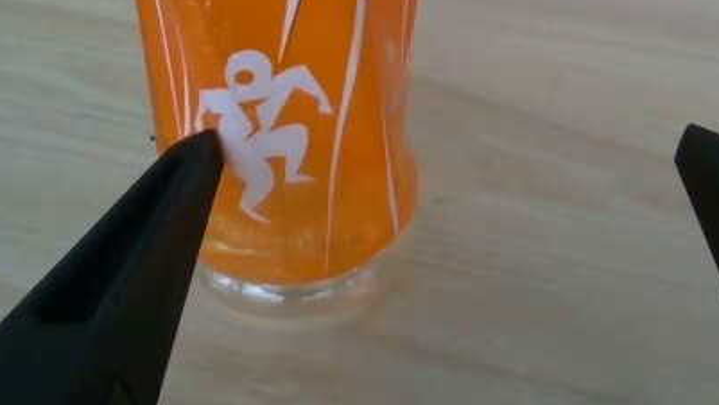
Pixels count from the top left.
how far away is the spot at pixel <685, 228> from the camera in this shot
Measure in centimeters.
18.9 cm.
Can you tell me whether the spot at pixel <411, 309> or the bottle at <289, 81> is closer to the camera?
The bottle at <289, 81>.
Is it more than 40 cm from the camera to the spot at pixel <311, 336>? Answer yes or no.
No.
Which would the camera see as farther away: the spot at pixel <9, 269> or the spot at pixel <216, 2>?
The spot at pixel <9, 269>.
Depth estimate for the spot at pixel <506, 85>, please. Measure in centimeters.
24.8 cm.
